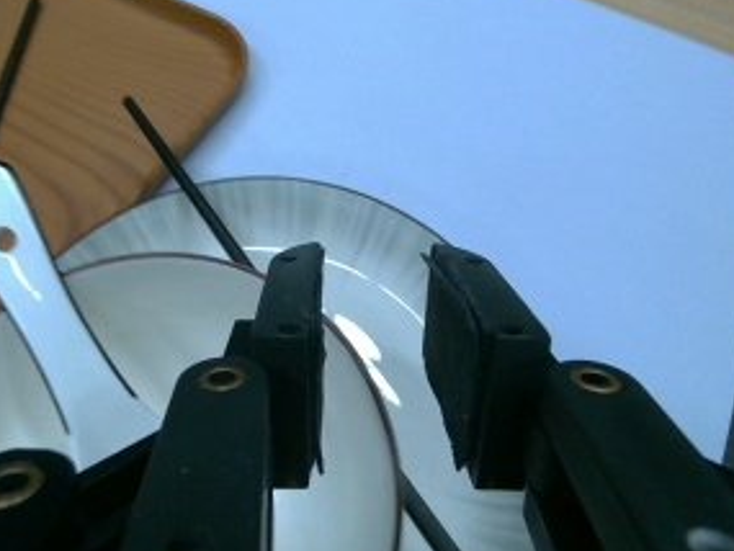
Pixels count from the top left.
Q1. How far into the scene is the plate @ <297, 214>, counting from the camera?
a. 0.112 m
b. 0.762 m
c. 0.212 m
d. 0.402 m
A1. c. 0.212 m

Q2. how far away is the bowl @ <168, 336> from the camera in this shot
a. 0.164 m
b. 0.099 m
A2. a. 0.164 m

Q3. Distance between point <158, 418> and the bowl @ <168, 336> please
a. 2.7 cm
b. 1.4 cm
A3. a. 2.7 cm

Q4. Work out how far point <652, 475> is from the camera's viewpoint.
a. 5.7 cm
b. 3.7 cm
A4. a. 5.7 cm

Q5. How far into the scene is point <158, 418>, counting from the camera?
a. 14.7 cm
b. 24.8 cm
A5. a. 14.7 cm

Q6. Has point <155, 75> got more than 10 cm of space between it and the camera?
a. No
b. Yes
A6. b. Yes

